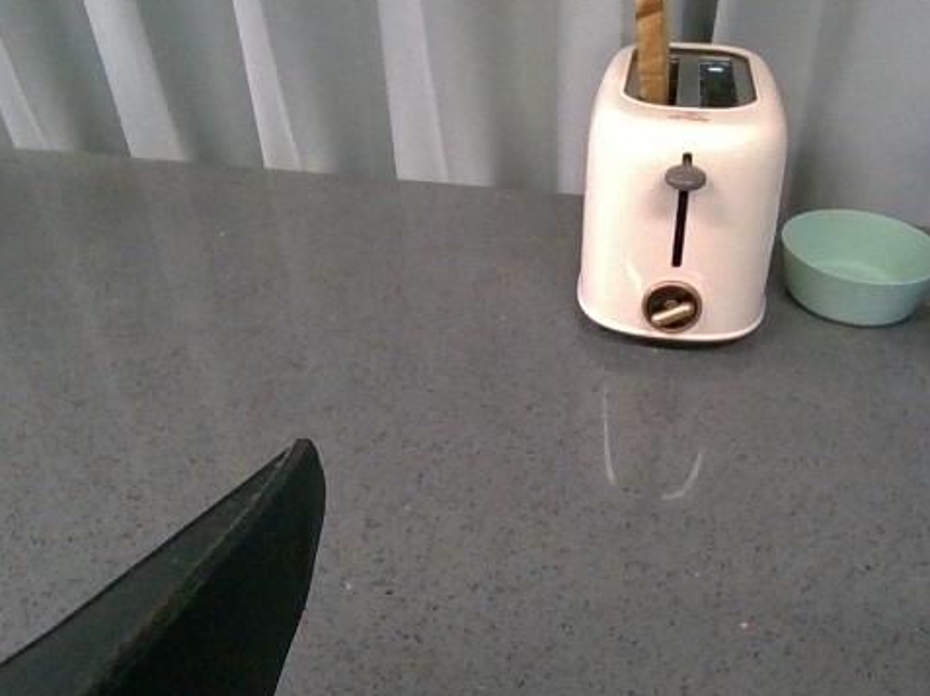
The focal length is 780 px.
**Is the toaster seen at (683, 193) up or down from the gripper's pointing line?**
It's down.

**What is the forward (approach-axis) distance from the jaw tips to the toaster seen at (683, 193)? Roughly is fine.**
Still 36 centimetres.

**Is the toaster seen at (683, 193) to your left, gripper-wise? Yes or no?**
no

